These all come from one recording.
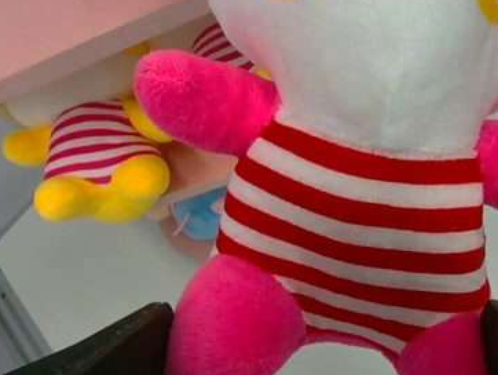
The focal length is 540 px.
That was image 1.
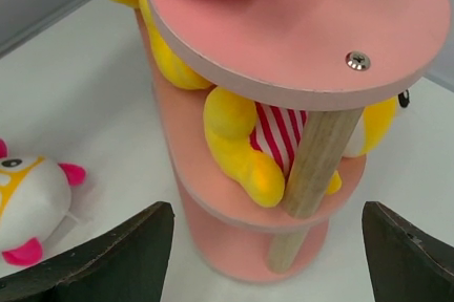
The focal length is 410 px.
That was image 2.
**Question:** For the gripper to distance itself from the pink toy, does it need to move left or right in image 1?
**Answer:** left

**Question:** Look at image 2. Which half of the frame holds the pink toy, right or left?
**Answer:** left

